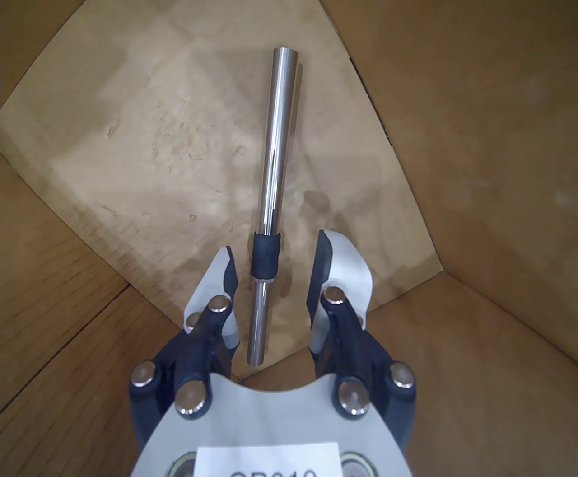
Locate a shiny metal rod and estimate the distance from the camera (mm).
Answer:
(276,148), 135 mm

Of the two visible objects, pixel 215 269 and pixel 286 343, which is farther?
pixel 286 343

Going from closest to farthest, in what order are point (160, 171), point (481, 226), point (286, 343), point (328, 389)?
point (328, 389) < point (481, 226) < point (160, 171) < point (286, 343)

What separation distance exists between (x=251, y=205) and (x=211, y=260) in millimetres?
55

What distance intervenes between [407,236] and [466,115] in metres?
0.11

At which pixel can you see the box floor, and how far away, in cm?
(149,135), 14.4 cm

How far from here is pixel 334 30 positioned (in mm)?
130

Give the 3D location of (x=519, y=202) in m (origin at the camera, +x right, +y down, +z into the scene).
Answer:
(0.100, -0.014, 0.085)

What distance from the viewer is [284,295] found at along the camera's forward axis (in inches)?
7.60

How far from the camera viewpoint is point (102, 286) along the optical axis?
0.15m

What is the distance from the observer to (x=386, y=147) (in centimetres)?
15.6

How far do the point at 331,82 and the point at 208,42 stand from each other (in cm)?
8.1

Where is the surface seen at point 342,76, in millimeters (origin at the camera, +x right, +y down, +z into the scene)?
(39, -106, 139)

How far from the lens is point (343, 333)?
75 millimetres

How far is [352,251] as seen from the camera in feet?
0.33

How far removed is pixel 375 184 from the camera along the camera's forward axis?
0.17 metres

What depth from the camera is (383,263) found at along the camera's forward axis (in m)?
0.19

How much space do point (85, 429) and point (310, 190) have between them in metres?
0.19

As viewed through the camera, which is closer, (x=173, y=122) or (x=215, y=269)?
(x=215, y=269)
